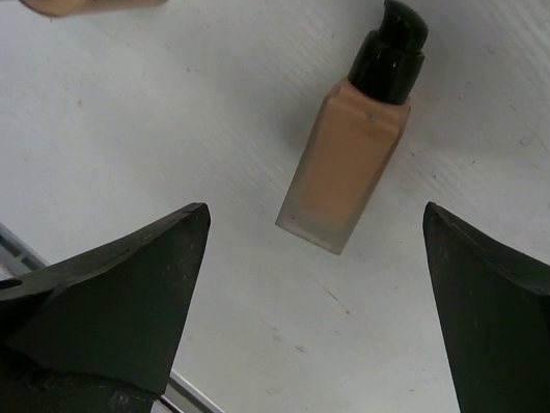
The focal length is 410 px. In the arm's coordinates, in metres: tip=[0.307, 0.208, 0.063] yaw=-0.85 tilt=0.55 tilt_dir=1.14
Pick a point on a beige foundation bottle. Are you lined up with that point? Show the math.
Beige foundation bottle: at (348, 164)
Going straight down, the gripper lands at: (326, 196)
Gap right in the image ≈ 0.010 m
Gap up in the image ≈ 0.016 m
Image right, in the arm's axes = (cos(yaw), sin(yaw)) = (cos(-0.85), sin(-0.85)) = (0.660, -0.751)
Image up, in the arm's axes = (-sin(yaw), cos(yaw)) = (0.751, 0.660)
Move = gap right * image right + gap up * image up = 0.010 * (0.660, -0.751) + 0.016 * (0.751, 0.660) = (0.019, 0.003) m
New position = tip + move = (0.307, 0.208) + (0.019, 0.003) = (0.326, 0.211) m
Length of the move = sqrt(0.019^2 + 0.003^2) = 0.019 m
Lined up (within 0.02 m)? 0.019 < 0.02, so yes
